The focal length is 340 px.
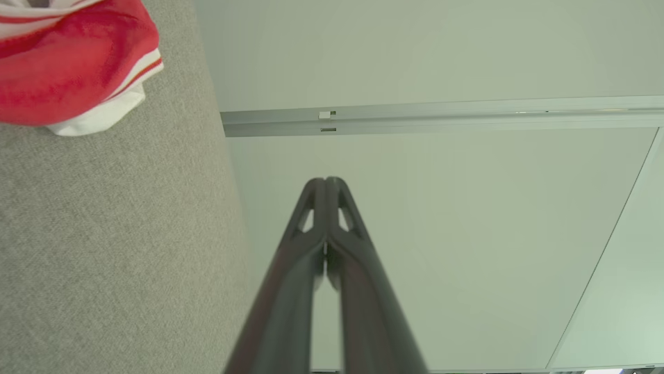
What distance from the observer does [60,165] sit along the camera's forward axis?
0.16 meters

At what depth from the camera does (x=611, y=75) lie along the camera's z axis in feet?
2.10

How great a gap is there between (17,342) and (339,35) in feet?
1.95

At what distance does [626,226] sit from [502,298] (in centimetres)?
35.3

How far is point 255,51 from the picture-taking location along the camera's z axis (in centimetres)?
62.9

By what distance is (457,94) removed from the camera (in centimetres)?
66.3

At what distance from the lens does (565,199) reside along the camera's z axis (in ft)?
2.64

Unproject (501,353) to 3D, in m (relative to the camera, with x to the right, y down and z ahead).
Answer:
(0.540, 0.534, 1.131)

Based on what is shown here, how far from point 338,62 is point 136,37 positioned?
0.53 meters

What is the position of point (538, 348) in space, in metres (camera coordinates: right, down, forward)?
(0.655, 0.514, 1.122)

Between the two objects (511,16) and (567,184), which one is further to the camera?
(567,184)

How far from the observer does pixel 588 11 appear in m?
0.58

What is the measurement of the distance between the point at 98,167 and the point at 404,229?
75.4 centimetres

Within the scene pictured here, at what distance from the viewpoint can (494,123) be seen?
0.69 m

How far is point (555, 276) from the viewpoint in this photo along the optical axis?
946 mm

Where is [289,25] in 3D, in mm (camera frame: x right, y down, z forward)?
(-75, -288, 597)

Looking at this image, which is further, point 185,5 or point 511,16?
point 511,16

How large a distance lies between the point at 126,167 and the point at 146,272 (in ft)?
0.25

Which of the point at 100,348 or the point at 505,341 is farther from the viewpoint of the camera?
the point at 505,341

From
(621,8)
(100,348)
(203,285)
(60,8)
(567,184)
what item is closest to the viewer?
(60,8)

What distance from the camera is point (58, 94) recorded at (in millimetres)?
118

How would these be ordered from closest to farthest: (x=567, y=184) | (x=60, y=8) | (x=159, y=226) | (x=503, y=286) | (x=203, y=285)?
(x=60, y=8)
(x=159, y=226)
(x=203, y=285)
(x=567, y=184)
(x=503, y=286)

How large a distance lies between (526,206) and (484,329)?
0.46 metres
